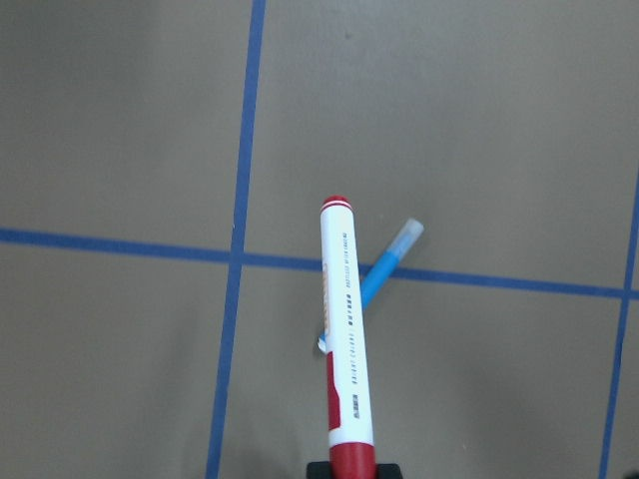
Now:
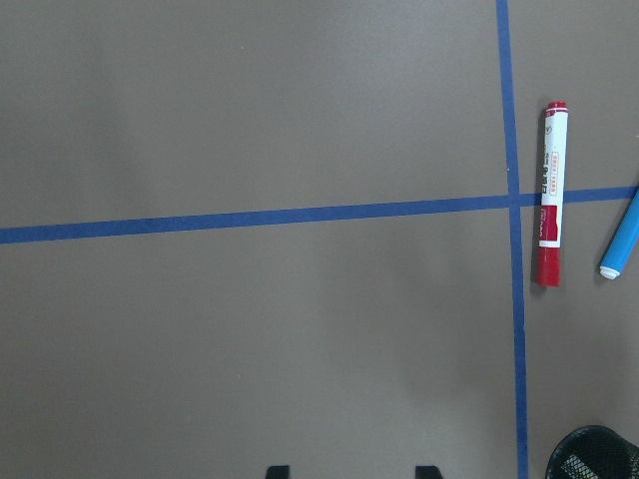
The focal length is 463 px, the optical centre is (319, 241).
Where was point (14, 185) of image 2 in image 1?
out of view
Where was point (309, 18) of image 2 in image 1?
out of view
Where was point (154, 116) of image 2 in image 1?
out of view
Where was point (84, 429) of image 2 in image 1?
out of view
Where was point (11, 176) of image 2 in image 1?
out of view
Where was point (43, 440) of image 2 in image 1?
out of view
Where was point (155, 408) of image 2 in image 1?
out of view
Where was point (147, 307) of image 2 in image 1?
out of view
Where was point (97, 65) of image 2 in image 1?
out of view
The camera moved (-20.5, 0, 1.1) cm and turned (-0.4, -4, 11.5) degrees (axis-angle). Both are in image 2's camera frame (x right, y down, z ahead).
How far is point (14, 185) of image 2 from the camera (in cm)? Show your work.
Same point in image 1: out of view, so can't triangulate
Depth by eye ≈ 29.7 cm
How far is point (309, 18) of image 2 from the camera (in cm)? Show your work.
Same point in image 1: out of view, so can't triangulate
Depth by eye ≈ 32.8 cm
